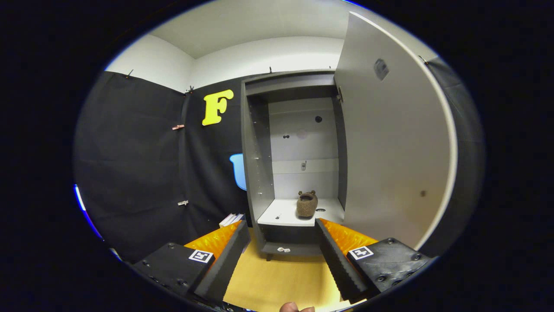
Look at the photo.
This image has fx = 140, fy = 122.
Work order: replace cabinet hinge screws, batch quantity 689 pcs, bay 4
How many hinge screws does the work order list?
The work order lists 689 pcs of hinge screws.
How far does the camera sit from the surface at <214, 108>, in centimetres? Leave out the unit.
92.8
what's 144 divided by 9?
16
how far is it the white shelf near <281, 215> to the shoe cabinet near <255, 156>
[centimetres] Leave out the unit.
29.0
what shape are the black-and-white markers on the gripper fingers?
Square
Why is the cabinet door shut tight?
It isn't shut; the cabinet door is swung wide open.
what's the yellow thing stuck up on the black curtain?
A letter F
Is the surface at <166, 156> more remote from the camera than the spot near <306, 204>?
yes
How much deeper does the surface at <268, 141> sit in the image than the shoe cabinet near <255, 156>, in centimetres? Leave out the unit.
17.6
